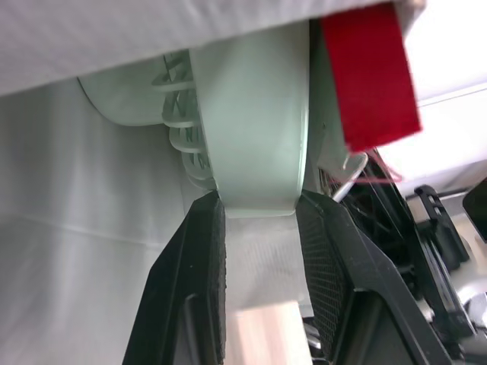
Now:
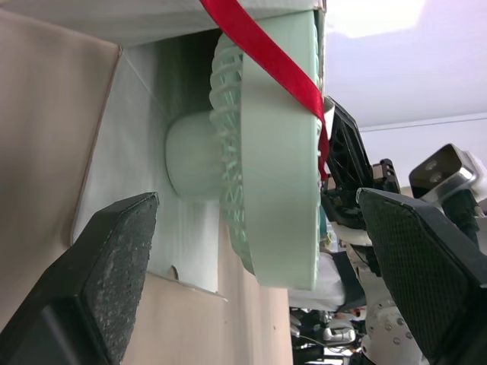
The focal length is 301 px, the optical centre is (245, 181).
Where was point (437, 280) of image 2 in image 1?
on the gripper
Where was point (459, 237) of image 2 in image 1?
on the gripper
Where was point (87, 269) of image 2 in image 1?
on the gripper
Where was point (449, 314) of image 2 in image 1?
on the gripper
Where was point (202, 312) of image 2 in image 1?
out of view
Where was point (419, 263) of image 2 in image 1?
on the gripper
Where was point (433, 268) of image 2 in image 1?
on the gripper
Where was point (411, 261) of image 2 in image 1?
on the gripper
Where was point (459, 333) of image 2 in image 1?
on the gripper
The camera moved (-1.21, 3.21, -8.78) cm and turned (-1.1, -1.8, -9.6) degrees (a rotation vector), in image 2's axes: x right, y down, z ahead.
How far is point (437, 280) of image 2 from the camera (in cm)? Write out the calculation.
Match in image 1: it moves with the camera, so can't triangulate
Depth ~ 6.5 cm
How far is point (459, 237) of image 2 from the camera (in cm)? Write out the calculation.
Match in image 1: it moves with the camera, so can't triangulate
Depth ~ 6.6 cm
